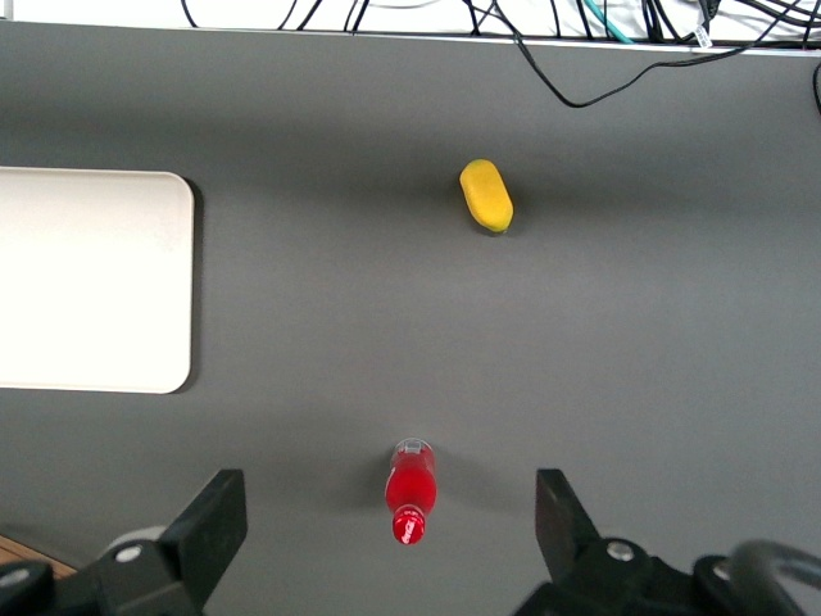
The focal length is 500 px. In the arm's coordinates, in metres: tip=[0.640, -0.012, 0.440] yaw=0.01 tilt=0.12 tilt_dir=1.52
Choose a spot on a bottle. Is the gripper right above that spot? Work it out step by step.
Bottle: pixel (411, 490)
Where the gripper would land: (409, 347)
Gap right in the picture ~ 0.002 m
Gap up in the picture ~ -0.124 m
Picture right, in the arm's axes = (cos(yaw), sin(yaw)) = (cos(0.01), sin(0.01)) = (1.000, 0.010)
Picture up, in the arm's axes = (-sin(yaw), cos(yaw)) = (-0.010, 1.000)
Move = gap right * picture right + gap up * picture up = 0.002 * (1.000, 0.010) + (-0.124) * (-0.010, 1.000) = (0.003, -0.124) m
New position = tip + move = (0.640, -0.012) + (0.003, -0.124) = (0.643, -0.136) m
Distance to move = sqrt(0.003**2 + (-0.124)**2) = 0.124 m
Lined up (within 0.02 m)? 0.124 >= 0.02, so no
